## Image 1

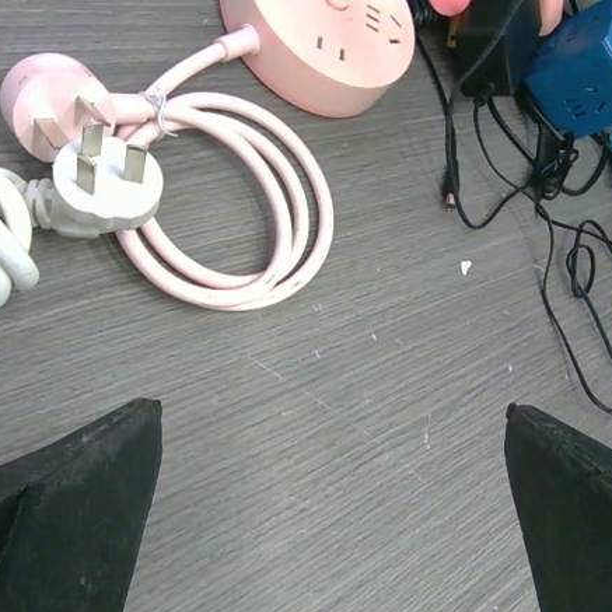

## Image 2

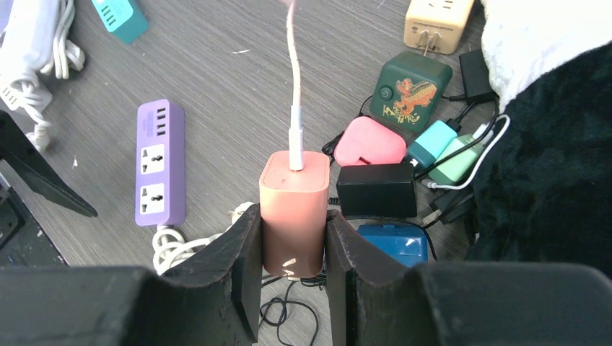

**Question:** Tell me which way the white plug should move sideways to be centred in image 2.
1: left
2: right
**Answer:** 1

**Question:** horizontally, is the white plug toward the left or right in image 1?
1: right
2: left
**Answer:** 2

